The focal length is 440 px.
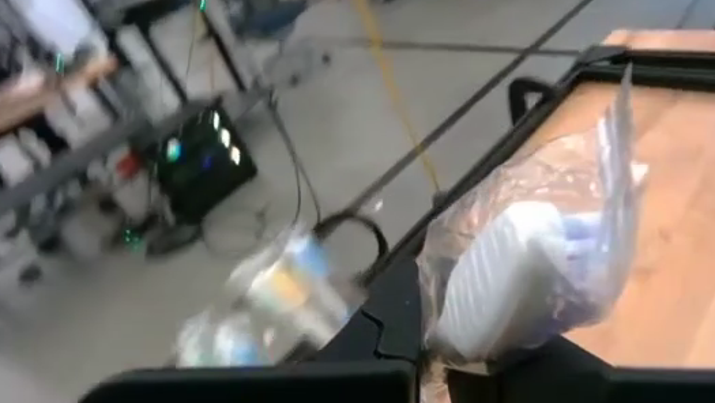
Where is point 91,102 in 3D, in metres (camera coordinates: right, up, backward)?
(-1.469, 0.549, -2.522)

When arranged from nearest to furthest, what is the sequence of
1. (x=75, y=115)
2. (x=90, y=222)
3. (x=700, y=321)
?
1. (x=700, y=321)
2. (x=75, y=115)
3. (x=90, y=222)

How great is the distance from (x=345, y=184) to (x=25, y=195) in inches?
57.30

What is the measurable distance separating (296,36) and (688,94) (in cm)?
422.6

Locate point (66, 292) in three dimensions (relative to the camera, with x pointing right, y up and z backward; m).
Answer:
(-1.433, -0.446, -2.260)

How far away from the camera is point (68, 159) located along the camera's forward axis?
7.082 ft

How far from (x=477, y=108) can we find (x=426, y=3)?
6.877ft

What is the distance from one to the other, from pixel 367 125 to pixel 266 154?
63.0 cm

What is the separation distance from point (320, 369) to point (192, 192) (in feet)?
7.91

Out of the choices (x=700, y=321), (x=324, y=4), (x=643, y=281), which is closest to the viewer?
(x=700, y=321)

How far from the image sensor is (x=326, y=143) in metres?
2.52

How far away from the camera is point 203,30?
9.597 feet

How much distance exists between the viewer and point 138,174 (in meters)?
2.44

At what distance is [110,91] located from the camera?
2.49 metres

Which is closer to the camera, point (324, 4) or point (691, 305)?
point (691, 305)

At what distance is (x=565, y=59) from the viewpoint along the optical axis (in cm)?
235.3

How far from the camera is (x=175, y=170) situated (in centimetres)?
222.2

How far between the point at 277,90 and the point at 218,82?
441 mm

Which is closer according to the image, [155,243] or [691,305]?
[691,305]

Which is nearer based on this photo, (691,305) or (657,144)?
(691,305)

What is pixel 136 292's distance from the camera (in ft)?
6.74

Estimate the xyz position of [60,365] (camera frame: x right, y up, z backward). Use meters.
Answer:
(-1.196, -0.663, -1.855)

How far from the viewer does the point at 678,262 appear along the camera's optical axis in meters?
0.36
